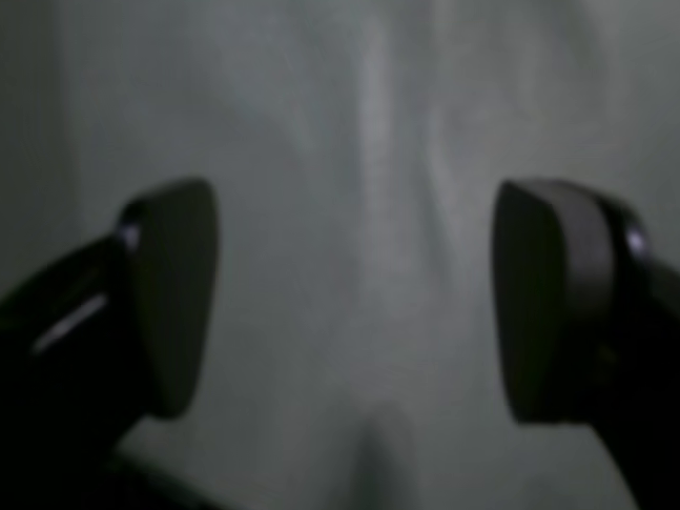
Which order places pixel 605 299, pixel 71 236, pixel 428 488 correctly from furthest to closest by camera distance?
pixel 71 236, pixel 428 488, pixel 605 299

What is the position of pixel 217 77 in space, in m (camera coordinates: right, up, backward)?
(-0.045, 0.066, -0.213)

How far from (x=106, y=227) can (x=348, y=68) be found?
103 mm

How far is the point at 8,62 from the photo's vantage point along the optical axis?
0.742 ft

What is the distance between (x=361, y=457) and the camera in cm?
17.6

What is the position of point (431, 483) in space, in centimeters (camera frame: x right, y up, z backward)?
(2.8, -6.9, -17.1)

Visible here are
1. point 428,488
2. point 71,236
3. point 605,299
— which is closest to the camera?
point 605,299

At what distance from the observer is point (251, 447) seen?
18.1 centimetres

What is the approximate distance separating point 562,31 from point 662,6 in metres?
0.036

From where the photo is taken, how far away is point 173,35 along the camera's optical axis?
0.219 m

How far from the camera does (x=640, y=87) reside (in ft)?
0.623

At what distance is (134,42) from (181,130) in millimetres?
43

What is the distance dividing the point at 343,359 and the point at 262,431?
1.34 inches

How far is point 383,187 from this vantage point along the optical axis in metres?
0.195

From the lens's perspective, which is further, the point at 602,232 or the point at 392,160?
the point at 392,160

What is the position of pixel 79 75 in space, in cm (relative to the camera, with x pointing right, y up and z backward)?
(-9.9, 6.9, -22.1)

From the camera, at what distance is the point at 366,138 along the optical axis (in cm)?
19.9

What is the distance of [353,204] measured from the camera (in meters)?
0.195

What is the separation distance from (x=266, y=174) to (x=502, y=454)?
120 mm

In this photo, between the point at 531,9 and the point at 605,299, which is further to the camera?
the point at 531,9

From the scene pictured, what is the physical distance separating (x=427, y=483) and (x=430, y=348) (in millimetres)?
40

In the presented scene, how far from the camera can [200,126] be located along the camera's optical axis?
209mm
